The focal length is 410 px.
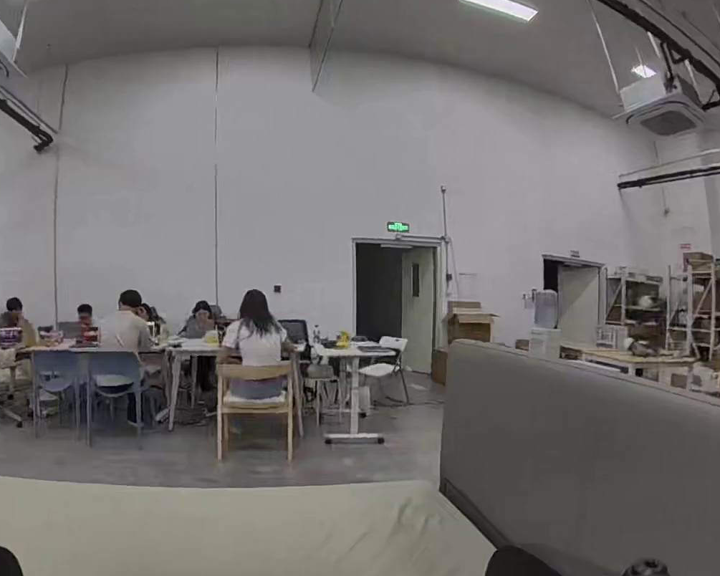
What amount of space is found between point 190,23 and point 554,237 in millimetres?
7134

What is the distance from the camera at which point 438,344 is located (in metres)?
6.72

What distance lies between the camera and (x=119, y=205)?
17.435 feet

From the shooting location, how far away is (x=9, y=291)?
186.06 inches

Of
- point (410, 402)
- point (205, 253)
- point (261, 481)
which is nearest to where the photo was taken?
point (261, 481)

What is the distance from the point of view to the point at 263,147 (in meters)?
5.97

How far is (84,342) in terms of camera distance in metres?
3.38

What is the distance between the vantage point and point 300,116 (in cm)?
615.7

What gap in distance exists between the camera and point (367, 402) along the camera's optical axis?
4.04 metres

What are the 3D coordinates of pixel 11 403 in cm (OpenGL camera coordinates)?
(-347.9, -107.1, -293.8)

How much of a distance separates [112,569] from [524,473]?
3.350 feet

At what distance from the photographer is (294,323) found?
4.24m

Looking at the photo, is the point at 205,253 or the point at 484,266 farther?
the point at 484,266

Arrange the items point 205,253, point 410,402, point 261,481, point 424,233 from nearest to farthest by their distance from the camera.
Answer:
point 261,481 < point 410,402 < point 205,253 < point 424,233

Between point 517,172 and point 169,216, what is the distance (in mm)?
6034

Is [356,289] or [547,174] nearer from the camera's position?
[356,289]

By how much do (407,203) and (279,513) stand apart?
5948 millimetres

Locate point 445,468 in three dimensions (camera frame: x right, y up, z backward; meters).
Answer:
(0.315, -0.593, -1.299)

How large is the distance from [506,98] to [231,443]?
7.62m

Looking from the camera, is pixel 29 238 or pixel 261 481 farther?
pixel 29 238

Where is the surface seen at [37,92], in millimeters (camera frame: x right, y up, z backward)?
(-5055, 3683, -4965)

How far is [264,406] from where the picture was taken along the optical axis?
8.966ft

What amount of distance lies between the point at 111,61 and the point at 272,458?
21.959 ft
